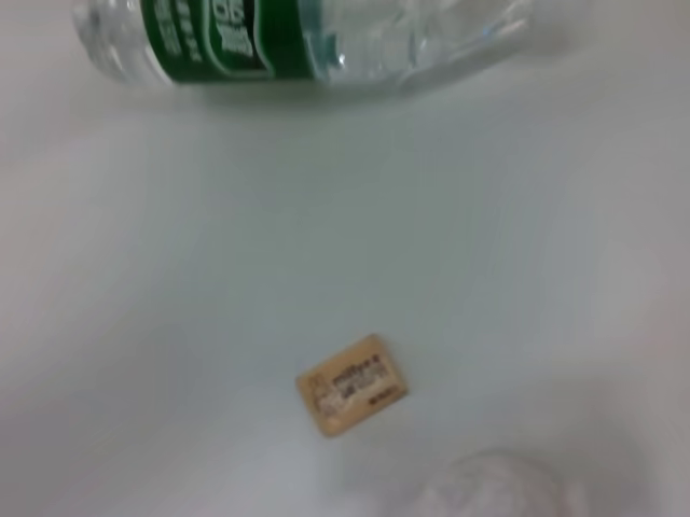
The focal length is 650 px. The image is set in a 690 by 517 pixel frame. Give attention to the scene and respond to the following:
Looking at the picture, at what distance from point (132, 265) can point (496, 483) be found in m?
0.154

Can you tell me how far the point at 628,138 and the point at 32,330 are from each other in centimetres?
23.3

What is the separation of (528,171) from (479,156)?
1.9 centimetres

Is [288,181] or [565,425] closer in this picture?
[565,425]

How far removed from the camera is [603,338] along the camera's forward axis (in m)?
0.218

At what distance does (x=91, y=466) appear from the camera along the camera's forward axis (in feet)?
0.757

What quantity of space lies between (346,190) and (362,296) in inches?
1.68

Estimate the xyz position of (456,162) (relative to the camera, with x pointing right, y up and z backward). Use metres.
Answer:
(0.039, 0.037, -0.244)

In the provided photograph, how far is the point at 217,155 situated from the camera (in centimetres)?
26.1

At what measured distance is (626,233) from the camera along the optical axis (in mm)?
227

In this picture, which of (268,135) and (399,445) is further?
(268,135)

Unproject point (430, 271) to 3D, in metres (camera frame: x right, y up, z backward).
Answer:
(0.028, -0.004, -0.233)

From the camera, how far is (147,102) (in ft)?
0.890

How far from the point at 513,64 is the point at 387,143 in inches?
2.26

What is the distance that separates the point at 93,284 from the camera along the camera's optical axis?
25.3cm

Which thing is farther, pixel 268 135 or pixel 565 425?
pixel 268 135

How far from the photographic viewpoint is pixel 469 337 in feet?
0.736

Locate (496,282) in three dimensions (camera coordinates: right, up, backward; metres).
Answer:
(0.050, -0.008, -0.229)

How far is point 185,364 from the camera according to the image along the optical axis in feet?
0.779

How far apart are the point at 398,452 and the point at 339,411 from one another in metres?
0.024

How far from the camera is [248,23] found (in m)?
0.222
